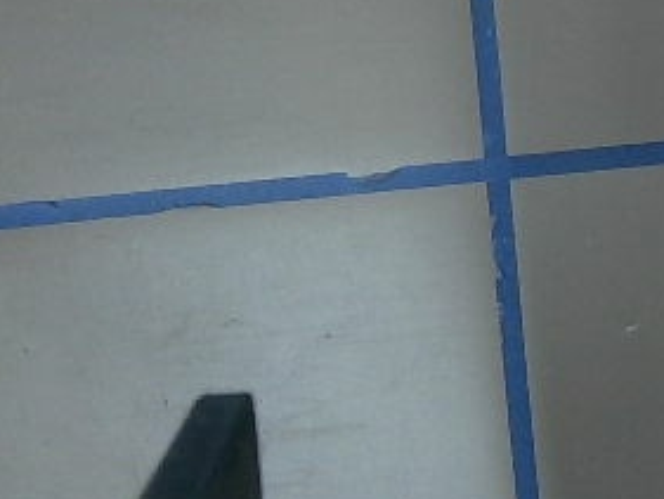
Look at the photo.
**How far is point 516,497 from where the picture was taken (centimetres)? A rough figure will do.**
48 centimetres

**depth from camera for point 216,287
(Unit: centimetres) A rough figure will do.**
49 centimetres

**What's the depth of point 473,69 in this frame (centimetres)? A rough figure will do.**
46 centimetres

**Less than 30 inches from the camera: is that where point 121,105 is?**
yes

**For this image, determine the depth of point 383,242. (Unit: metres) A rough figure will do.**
0.47 metres

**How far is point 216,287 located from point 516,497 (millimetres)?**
157 millimetres

